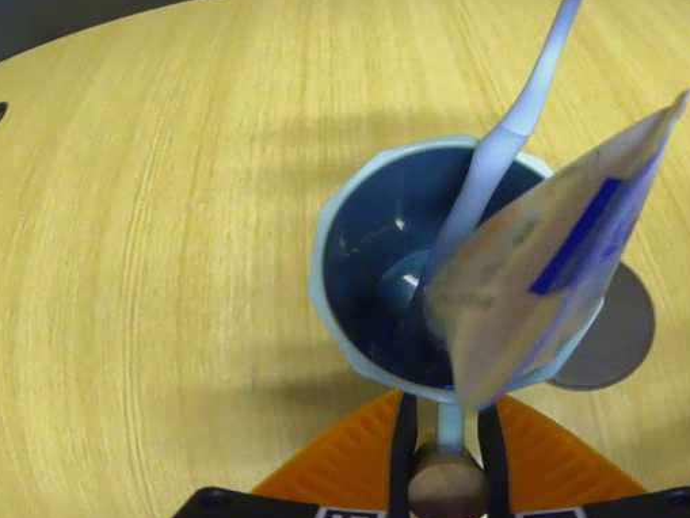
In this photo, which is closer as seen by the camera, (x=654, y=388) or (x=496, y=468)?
(x=496, y=468)

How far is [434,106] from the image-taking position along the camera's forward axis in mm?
302

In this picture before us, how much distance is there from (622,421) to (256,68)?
408 millimetres

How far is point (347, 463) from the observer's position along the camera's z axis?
10.5 cm

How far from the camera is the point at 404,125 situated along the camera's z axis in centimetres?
29.9

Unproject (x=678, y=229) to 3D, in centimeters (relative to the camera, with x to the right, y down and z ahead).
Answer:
(23.3, -1.7, 24.0)

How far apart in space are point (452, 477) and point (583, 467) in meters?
0.04

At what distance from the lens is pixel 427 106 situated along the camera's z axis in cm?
30.2

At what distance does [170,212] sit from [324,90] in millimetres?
160

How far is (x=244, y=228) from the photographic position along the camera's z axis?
286 millimetres

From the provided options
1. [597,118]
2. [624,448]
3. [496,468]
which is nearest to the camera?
[496,468]

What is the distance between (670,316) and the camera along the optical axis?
0.22 m

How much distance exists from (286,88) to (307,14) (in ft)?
0.39

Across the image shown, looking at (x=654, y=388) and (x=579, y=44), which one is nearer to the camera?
(x=654, y=388)

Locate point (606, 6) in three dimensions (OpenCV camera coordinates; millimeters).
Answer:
(271, -311, 329)

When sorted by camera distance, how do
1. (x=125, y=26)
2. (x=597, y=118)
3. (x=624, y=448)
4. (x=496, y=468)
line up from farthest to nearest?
(x=125, y=26)
(x=597, y=118)
(x=624, y=448)
(x=496, y=468)

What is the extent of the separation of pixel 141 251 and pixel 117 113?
6.48 inches

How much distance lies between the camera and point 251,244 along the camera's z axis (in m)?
0.28

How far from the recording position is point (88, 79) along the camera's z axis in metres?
0.37

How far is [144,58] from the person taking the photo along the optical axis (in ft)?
1.21

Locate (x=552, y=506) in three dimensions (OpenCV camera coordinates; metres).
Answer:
(0.041, 0.065, 0.074)

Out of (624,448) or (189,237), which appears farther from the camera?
(189,237)

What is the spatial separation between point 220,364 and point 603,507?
0.23 metres
